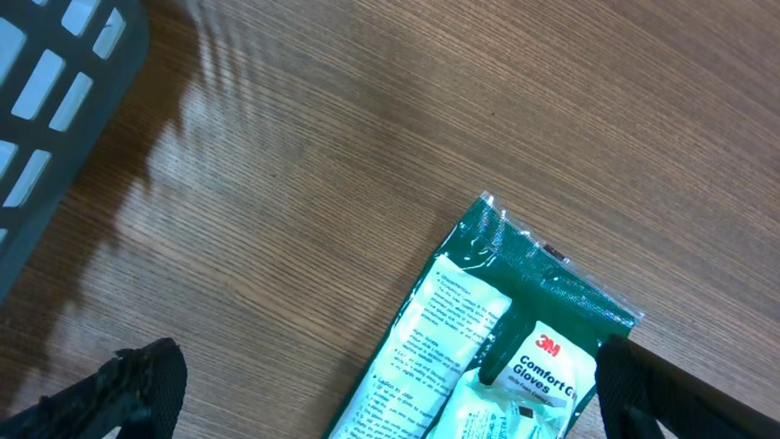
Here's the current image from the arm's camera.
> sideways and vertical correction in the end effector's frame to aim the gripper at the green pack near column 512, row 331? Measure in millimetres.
right 72 millimetres; down 90 millimetres
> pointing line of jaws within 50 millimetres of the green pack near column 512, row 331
no
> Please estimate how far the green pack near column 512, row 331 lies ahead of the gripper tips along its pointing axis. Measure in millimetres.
112 millimetres
